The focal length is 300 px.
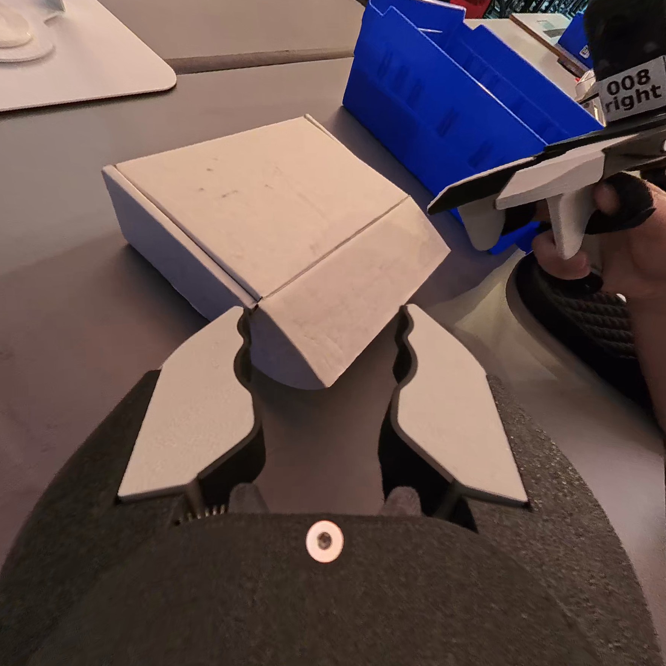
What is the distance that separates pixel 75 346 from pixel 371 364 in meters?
0.173

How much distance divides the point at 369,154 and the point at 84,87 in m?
0.260

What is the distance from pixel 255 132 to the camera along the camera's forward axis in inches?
7.76

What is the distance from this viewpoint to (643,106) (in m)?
0.209

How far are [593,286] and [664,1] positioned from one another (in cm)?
16.7

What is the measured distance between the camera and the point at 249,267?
14.3cm

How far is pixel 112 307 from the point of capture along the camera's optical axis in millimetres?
169

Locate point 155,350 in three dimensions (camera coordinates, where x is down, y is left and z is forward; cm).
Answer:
(1.0, 9.9, 16.8)

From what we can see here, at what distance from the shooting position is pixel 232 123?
0.921 feet

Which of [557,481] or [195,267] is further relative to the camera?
[195,267]

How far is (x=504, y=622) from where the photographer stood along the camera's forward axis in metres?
0.043

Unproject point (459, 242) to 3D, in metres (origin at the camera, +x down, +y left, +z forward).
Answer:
(-0.098, -0.136, 0.331)

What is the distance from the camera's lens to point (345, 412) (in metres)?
0.194

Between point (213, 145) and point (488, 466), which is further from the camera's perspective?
point (213, 145)

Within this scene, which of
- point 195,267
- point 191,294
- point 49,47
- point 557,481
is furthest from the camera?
point 49,47

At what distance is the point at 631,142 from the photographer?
158 millimetres

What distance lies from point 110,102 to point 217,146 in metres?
0.143

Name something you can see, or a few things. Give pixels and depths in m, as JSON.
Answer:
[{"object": "box", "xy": [264, 216], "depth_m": 0.163}, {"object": "table", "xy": [64, 318], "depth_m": 0.158}]
